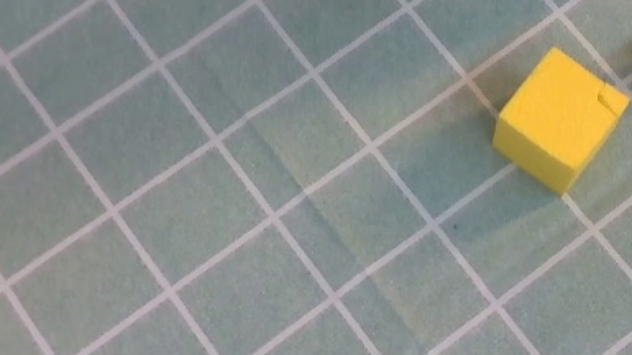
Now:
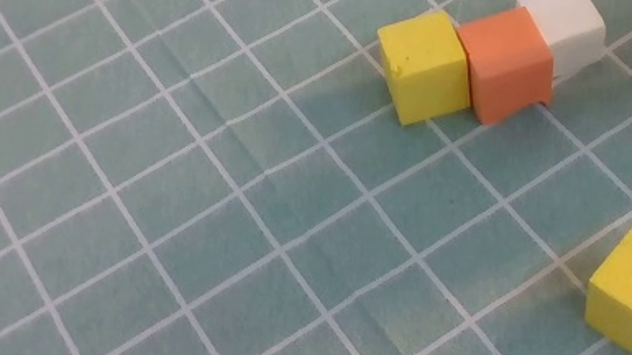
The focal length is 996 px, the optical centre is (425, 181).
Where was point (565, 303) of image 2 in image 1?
[472, 125]
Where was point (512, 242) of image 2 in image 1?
[417, 55]
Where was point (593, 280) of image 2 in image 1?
[503, 115]
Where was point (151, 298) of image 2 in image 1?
[15, 119]
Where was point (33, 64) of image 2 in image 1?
out of view
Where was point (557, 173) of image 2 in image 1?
out of view
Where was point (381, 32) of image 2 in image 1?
out of view
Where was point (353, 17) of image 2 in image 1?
out of view
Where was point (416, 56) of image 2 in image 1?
out of view
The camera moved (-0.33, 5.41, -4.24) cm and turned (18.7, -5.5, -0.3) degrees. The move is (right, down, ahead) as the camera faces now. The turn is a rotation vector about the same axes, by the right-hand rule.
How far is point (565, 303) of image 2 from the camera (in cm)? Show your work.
Match in image 1: (472, 125)
Lens distortion: small
Without the rotation = (472, 125) rotated by (-18.7, 5.5, 0.3) degrees = (572, 459)
Parallax in y = 459 − 303 = 156 px
Pixels from centre = 459 − 181 = 278 px
Depth = (focal length × move down − pixels from centre × move ahead) / parallax = (996 × 5.41 − 278 × (-4.24)) / 156 = (5388.36 − (-1178.72)) / 156 = 6567.08 / 156 = 42.1 cm
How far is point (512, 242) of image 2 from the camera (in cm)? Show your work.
Match in image 1: (417, 55)
Lens distortion: small
Without the rotation = (417, 55) rotated by (-18.7, 5.5, 0.3) degrees = (514, 384)
Parallax in y = 384 − 242 = 142 px
Pixels from centre = 384 − 181 = 203 px
Depth = (focal length × move down − pixels from centre × move ahead) / parallax = (996 × 5.41 − 203 × (-4.24)) / 142 = (5388.36 − (-860.72)) / 142 = 6249.08 / 142 = 44.0 cm
